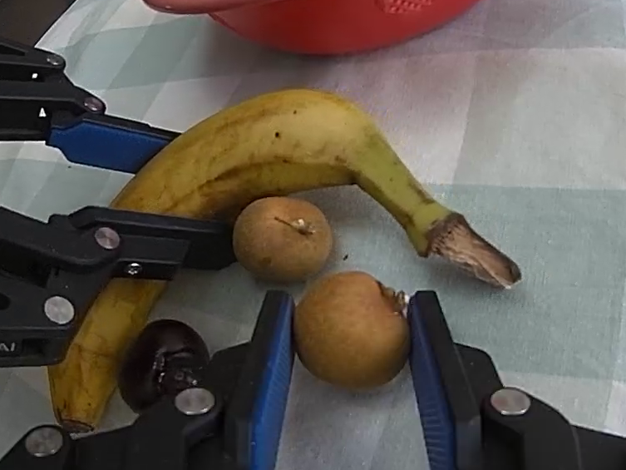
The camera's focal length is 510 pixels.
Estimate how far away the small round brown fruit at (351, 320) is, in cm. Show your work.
Actual size: about 2.7 cm
Endpoints: (351, 271), (351, 390)
Apparent size = 390 - 271 = 119 px
Depth = focal length * actual size / apparent size = 510 * 2.7 / 119 = 11.6 cm
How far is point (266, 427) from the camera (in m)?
0.08
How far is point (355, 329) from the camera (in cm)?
10.6
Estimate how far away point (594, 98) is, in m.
0.14
